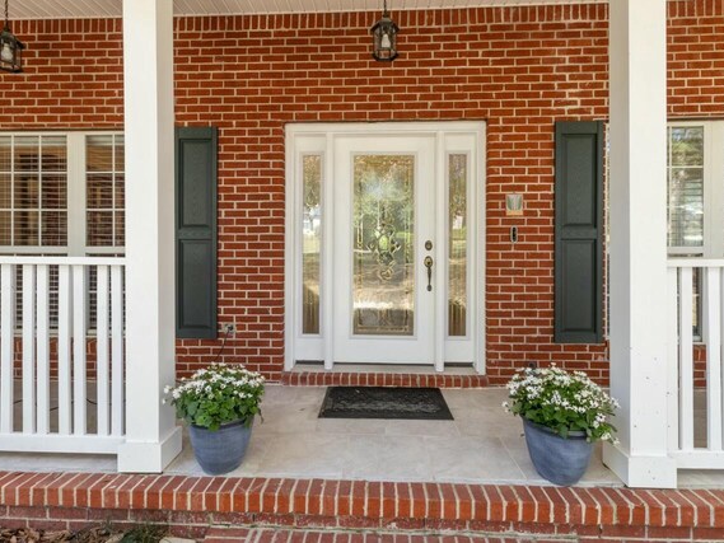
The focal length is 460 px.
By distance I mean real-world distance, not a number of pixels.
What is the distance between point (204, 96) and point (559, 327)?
331 cm

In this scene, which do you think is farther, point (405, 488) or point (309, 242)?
point (309, 242)

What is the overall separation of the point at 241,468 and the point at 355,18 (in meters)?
3.26

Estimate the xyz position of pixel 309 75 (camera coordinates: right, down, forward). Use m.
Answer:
(-0.41, -1.53, 3.61)

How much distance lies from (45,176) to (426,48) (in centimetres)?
328

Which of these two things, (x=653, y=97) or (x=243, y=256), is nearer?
(x=653, y=97)

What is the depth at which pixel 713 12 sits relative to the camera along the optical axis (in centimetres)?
343

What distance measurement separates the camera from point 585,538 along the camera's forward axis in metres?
2.01

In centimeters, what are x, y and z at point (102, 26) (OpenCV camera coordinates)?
(-207, -196, 370)

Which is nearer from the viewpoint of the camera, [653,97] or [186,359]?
[653,97]

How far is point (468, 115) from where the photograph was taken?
3560 millimetres

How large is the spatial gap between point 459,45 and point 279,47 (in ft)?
4.61

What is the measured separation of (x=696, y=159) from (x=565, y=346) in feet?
5.85

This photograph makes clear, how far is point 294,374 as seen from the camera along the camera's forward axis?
366 centimetres

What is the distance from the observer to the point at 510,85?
3540 mm

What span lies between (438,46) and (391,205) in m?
1.27

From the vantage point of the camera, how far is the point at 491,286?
3600 millimetres

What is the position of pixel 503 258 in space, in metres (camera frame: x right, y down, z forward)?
(1.10, -0.10, 3.58)

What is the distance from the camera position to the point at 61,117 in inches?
147

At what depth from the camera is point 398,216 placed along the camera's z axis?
3.78 m

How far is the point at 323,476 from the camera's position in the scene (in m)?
2.20
